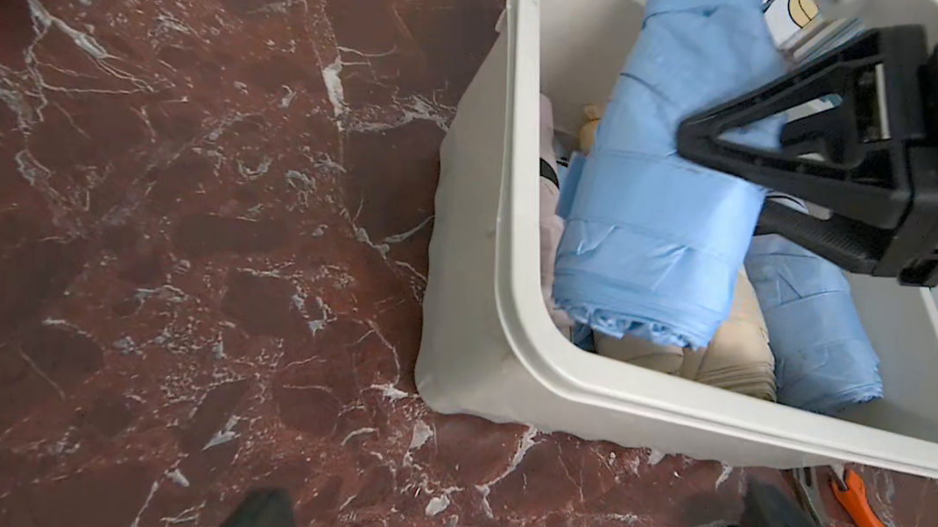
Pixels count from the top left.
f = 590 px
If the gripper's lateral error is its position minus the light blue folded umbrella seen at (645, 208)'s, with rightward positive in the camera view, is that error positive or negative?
negative
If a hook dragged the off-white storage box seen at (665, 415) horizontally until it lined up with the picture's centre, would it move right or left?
left
